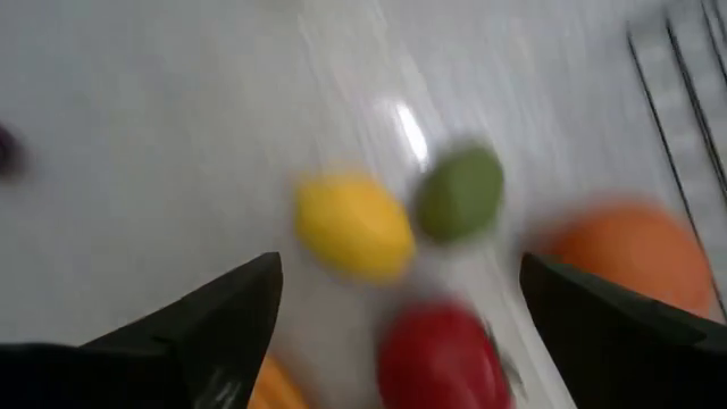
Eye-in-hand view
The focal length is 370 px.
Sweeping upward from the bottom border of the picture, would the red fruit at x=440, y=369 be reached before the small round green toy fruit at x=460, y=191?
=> Yes
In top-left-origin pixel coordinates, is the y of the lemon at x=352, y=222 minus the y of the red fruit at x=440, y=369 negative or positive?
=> Negative
